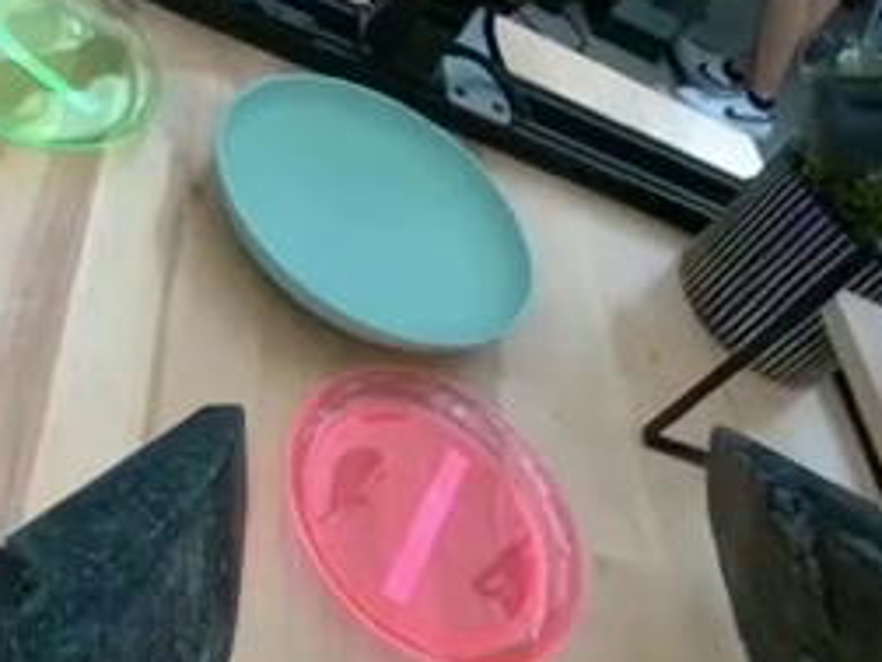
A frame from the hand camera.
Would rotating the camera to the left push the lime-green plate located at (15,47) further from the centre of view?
No.
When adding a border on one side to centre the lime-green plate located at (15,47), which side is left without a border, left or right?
Right.
